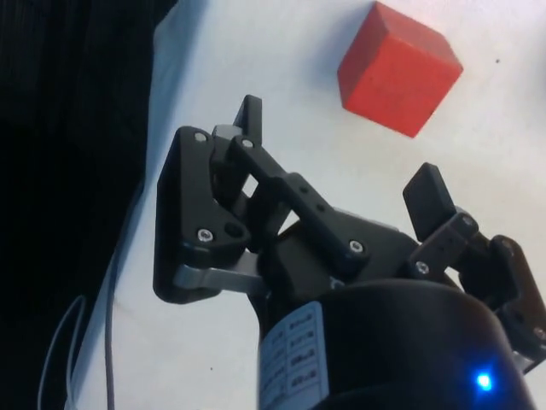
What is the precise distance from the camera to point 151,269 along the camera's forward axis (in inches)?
18.57

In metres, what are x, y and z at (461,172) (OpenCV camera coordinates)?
(0.140, -0.032, 0.391)

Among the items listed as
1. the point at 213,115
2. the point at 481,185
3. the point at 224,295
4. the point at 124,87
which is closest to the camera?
the point at 213,115

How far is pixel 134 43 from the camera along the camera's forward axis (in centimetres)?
110.2

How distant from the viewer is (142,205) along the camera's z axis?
0.43 m

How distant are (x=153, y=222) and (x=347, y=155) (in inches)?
6.74

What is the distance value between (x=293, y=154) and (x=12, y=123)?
1.04 meters

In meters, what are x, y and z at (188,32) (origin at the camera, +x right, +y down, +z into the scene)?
(-0.056, -0.117, 0.339)

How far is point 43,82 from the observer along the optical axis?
1.15 metres

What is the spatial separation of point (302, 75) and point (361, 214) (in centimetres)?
13.0

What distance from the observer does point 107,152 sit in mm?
1258

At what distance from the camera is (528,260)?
0.45 m

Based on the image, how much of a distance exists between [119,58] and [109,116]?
14.6 cm

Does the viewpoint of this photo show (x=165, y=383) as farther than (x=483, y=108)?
Yes

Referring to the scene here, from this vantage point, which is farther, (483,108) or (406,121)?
(483,108)

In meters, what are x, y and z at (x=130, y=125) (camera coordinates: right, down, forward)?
(-0.340, -0.207, 1.224)

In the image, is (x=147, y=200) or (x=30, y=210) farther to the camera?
(x=30, y=210)

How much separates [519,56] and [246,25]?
6.87 inches

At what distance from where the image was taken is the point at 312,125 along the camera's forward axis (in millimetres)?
370

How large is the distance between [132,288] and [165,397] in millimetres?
186

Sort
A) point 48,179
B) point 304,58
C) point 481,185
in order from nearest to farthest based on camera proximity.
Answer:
point 304,58
point 481,185
point 48,179

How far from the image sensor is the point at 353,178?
39.8cm

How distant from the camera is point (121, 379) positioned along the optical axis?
1.921 feet
